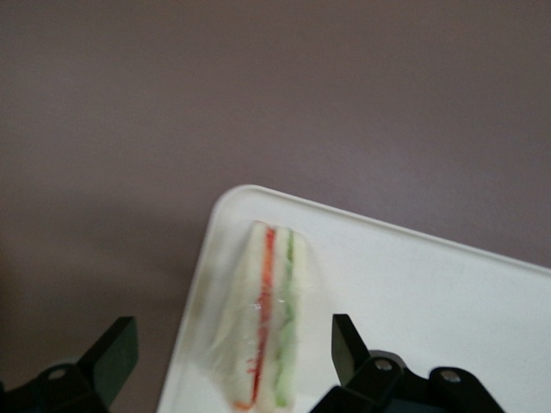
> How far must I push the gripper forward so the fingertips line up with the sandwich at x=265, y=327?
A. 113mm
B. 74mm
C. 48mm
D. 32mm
A. 113mm
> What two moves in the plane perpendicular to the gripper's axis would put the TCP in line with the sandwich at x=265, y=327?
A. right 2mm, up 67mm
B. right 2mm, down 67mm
B. right 2mm, down 67mm
